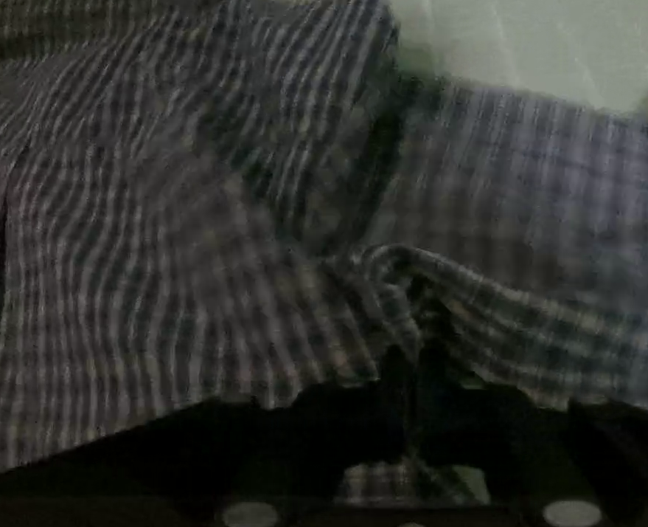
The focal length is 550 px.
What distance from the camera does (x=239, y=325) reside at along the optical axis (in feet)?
0.647

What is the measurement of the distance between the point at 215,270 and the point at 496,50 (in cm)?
19.1

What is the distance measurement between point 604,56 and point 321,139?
168 millimetres

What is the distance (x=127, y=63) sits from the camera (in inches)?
11.46

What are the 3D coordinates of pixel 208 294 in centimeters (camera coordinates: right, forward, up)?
(-4.4, 20.6, -1.2)

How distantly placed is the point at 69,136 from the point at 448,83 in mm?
200

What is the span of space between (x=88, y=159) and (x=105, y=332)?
98mm

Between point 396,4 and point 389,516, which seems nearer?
point 389,516

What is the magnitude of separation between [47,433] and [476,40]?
0.947 ft

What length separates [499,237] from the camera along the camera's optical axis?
20.3 centimetres

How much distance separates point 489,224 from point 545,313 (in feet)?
0.199

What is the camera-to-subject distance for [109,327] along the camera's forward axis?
0.205 meters

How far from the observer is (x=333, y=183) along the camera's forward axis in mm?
218

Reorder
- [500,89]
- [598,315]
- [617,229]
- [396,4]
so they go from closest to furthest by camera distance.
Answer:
[598,315] → [617,229] → [500,89] → [396,4]

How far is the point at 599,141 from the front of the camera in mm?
216

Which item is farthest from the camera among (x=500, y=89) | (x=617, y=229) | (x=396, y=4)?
(x=396, y=4)

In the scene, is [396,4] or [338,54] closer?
[338,54]

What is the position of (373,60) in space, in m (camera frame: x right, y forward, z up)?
(0.020, 0.232, 0.090)

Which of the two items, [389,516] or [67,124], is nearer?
[389,516]

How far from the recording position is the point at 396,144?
0.236 m

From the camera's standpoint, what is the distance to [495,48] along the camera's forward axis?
0.274m

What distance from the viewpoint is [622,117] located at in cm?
22.2

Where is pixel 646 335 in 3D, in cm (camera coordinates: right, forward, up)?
(10.1, 15.1, -2.5)
